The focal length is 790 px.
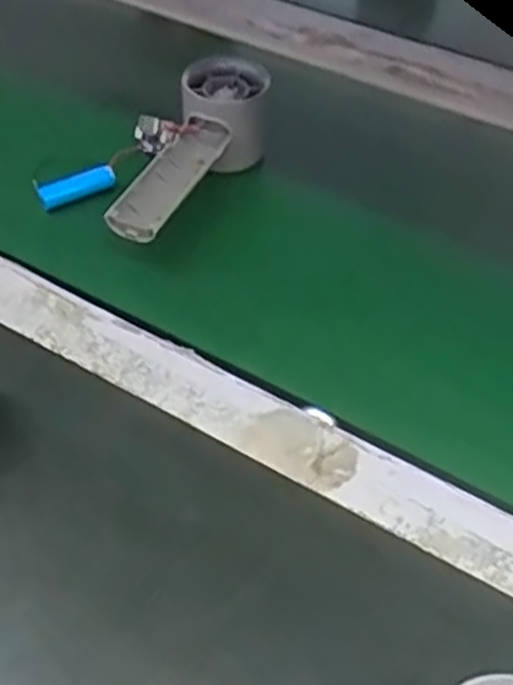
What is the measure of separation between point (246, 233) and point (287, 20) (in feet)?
0.627

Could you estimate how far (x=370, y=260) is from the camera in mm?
654

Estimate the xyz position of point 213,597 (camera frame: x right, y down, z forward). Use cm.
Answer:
(-1.9, 11.1, 33.9)

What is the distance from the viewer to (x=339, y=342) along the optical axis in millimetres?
675

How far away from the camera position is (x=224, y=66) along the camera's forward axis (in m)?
0.525

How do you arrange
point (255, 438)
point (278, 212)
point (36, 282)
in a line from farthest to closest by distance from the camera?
point (278, 212) → point (36, 282) → point (255, 438)

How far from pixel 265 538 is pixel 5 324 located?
0.188 m

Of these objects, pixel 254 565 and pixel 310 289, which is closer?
pixel 254 565

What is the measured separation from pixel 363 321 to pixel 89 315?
0.301 meters

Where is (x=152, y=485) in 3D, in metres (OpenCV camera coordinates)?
(-0.050, 0.068, 0.371)

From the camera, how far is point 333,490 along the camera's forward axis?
1.219ft

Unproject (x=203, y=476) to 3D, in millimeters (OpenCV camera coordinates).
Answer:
(-25, 64, 374)

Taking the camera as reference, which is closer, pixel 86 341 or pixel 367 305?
pixel 86 341

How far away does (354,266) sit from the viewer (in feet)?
2.142

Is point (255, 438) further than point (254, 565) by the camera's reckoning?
Yes

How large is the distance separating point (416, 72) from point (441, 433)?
0.300 metres

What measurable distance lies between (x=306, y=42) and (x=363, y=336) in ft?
0.816

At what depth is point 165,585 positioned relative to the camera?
1.115 feet

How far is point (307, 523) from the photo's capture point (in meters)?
0.360

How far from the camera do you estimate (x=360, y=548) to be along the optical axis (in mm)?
354

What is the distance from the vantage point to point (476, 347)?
68.5 cm

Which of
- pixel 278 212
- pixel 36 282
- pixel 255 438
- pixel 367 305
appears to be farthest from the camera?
pixel 367 305

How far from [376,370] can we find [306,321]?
0.080 meters
